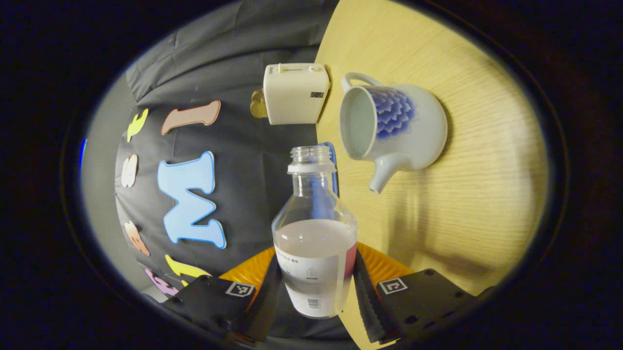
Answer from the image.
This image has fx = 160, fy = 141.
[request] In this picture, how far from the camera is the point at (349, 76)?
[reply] 110 millimetres
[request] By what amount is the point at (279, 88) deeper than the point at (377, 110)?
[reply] 207 millimetres
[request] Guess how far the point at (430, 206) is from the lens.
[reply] 106 millimetres
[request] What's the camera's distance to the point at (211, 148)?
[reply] 426 millimetres
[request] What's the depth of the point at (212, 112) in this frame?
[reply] 440 millimetres
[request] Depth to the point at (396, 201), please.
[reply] 156 millimetres
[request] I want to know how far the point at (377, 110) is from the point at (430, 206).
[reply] 104 millimetres
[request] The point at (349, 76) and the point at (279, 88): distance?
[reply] 227 millimetres
